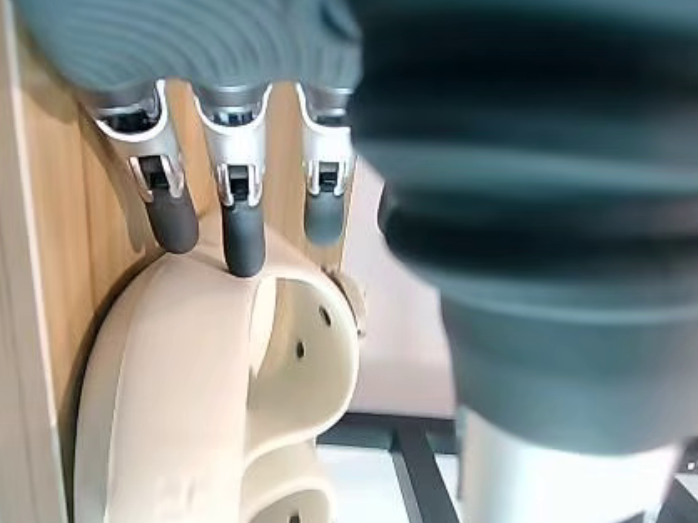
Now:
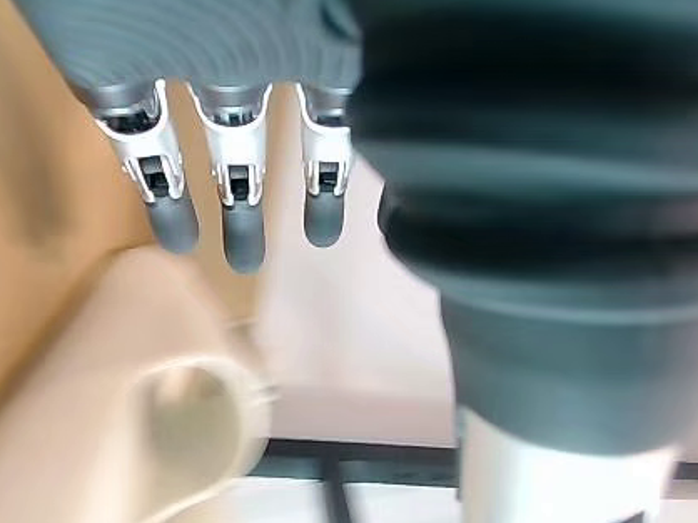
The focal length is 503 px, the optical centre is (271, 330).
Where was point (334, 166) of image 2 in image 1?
on the gripper
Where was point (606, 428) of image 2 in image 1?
on the gripper
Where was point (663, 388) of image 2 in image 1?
on the gripper
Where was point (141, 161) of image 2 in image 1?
on the gripper
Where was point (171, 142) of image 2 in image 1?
on the gripper
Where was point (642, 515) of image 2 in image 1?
on the gripper
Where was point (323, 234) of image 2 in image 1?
on the gripper
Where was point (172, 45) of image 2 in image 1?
on the gripper
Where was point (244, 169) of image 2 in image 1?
on the gripper
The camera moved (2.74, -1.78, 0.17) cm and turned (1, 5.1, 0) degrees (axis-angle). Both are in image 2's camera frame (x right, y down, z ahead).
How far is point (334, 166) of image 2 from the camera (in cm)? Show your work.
In image 1: it moves with the camera, so can't triangulate
Depth ≈ 13.0 cm
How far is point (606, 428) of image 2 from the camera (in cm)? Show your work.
In image 1: it moves with the camera, so can't triangulate
Depth ≈ 5.1 cm
